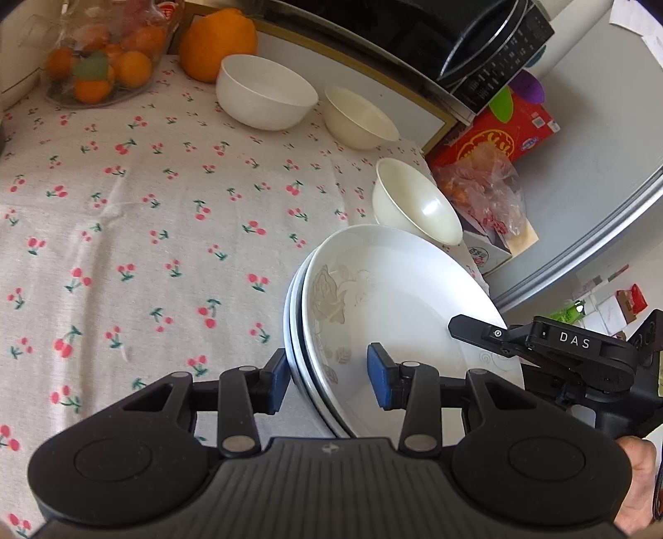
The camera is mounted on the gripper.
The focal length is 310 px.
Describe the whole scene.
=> A black gripper with blue-tipped fingers is at a stack of plates on a table covered with a cherry-print cloth. Three white or cream bowls sit beyond the plates, with oranges and a clear container of fruit near the top left. A microwave, a red box and a plastic bag are also in view, and a hand shows at the right edge.
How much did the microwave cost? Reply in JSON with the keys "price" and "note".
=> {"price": null, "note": "The photo doesn't show what the microwave cost."}
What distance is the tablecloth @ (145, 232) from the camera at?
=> 16.5 cm
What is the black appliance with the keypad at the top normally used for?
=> Heating food
